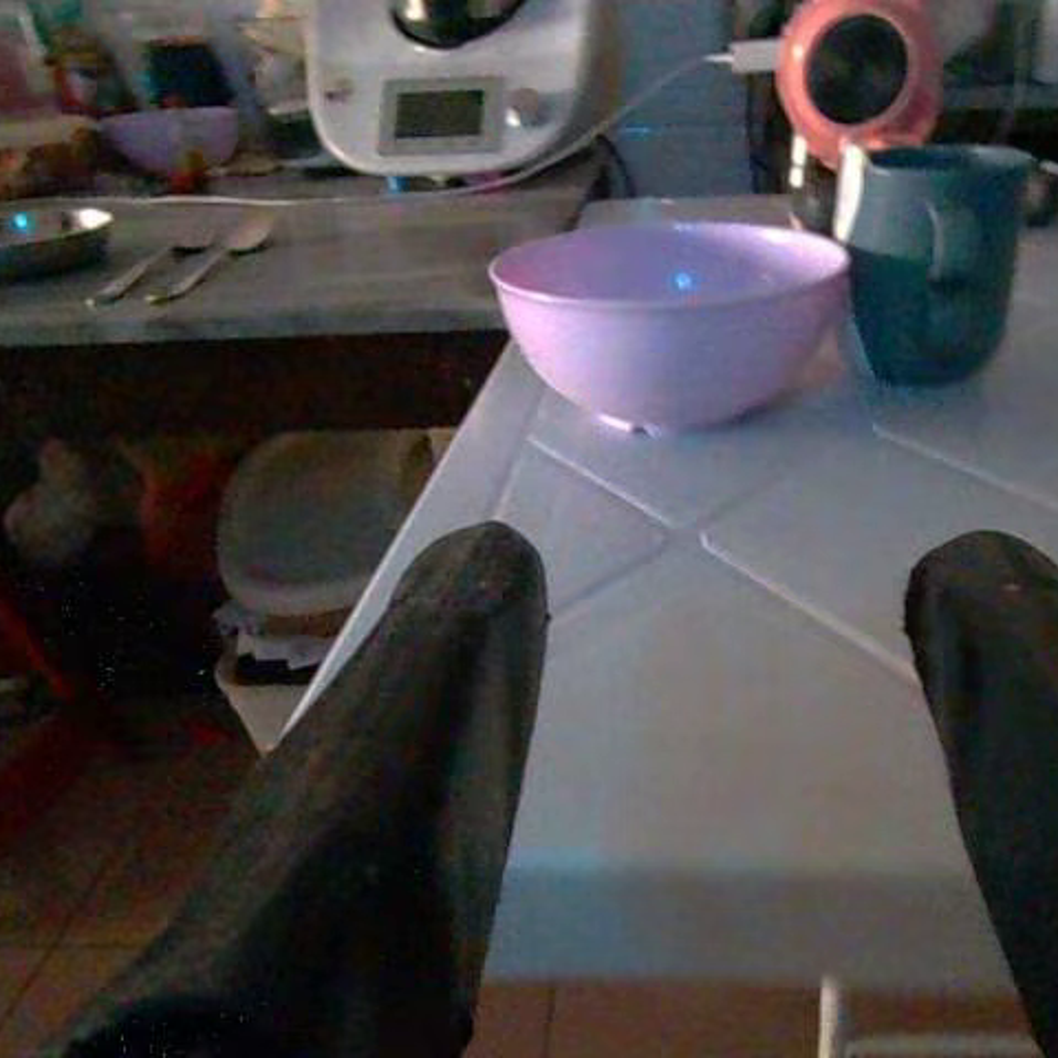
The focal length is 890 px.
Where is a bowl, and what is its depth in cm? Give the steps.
Pixel: (657, 325)
Edge pixels: (510, 327), (827, 327)
Apparent size = 827 - 510 = 317 px
Actual size ≈ 12.5 cm
Distance from the camera = focal length × actual size / apparent size = 890 × 12.5 / 317 = 35.1 cm
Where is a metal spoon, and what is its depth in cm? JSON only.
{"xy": [247, 236], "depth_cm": 74.4}
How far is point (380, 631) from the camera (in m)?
0.08
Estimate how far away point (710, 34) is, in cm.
86.2
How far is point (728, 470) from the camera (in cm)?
33.7
